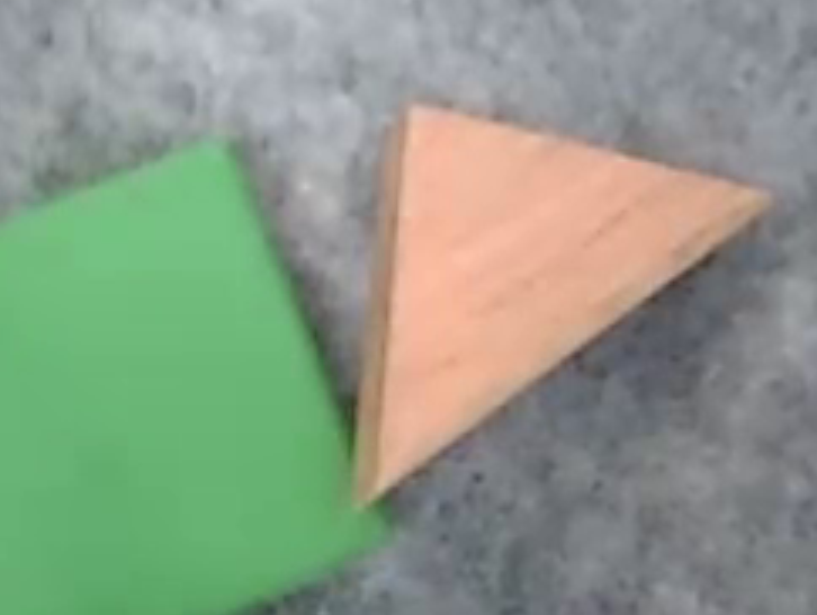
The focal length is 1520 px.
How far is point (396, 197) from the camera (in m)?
0.126
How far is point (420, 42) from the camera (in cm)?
13.3
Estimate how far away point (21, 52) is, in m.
0.126
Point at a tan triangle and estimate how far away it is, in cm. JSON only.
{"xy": [524, 241], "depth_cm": 12.6}
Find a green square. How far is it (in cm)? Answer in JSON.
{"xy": [89, 393], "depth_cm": 11.9}
